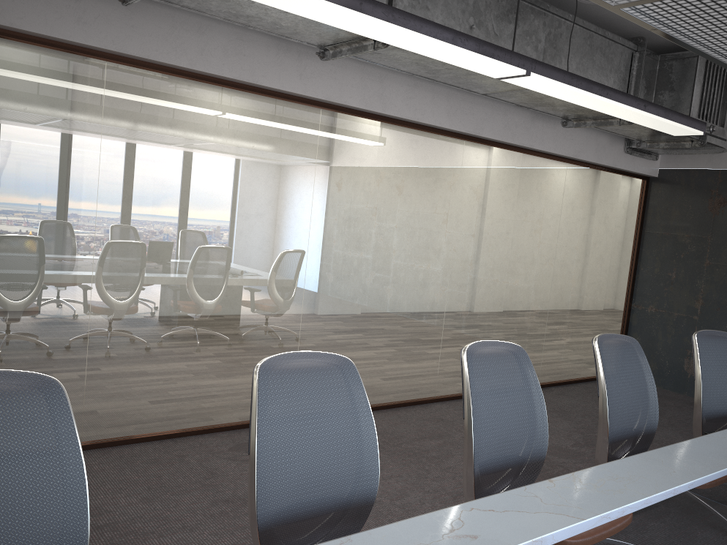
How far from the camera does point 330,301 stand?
16.8ft

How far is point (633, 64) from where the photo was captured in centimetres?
534

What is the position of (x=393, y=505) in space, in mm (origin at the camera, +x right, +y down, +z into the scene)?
(173, 1346, 3740)

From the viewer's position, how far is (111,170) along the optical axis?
3956 mm

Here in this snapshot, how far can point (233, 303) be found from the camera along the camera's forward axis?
15.0 feet

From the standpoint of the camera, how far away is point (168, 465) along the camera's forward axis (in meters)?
3.97

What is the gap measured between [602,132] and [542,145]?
3.28 ft

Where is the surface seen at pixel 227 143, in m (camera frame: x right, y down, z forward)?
(-0.92, -0.87, 4.40)

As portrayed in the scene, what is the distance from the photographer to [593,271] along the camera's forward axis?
7.31 meters

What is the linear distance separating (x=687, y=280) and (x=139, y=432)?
6.06m

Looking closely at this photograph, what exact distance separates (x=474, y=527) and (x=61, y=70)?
333 cm

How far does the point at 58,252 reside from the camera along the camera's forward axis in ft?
12.6

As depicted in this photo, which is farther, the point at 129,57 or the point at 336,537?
the point at 129,57

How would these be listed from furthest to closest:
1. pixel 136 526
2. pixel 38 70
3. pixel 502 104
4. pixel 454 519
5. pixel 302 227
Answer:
pixel 502 104, pixel 302 227, pixel 38 70, pixel 136 526, pixel 454 519

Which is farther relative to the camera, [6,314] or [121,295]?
[121,295]

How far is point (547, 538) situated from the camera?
6.33 feet

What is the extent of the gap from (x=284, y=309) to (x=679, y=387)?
16.4ft

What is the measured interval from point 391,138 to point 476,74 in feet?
3.34

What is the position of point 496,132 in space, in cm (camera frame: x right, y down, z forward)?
(119, -126, 584)

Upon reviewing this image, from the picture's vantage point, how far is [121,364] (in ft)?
13.6

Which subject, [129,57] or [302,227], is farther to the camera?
[302,227]

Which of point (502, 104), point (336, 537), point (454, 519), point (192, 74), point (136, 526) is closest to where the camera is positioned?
point (454, 519)

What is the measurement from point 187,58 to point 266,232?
1291 millimetres
